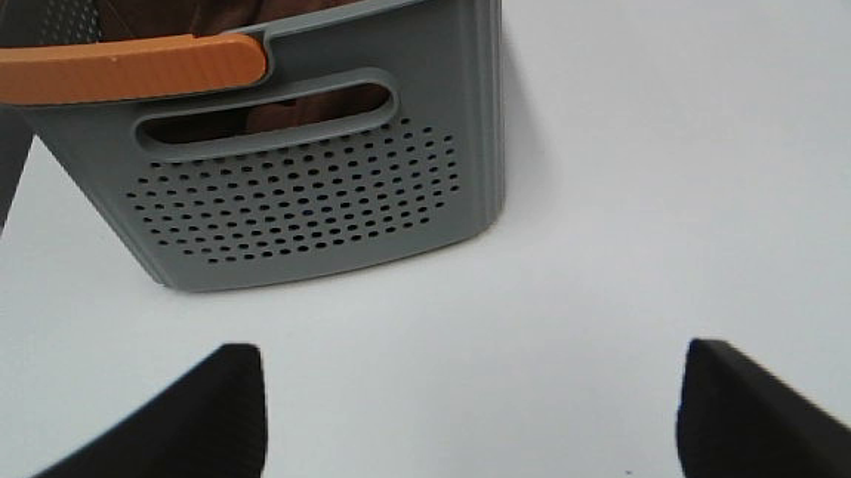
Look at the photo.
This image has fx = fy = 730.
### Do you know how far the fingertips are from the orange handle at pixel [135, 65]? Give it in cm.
24.2

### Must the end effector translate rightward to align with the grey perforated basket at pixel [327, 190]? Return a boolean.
false

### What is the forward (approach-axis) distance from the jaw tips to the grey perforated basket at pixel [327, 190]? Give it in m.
0.262

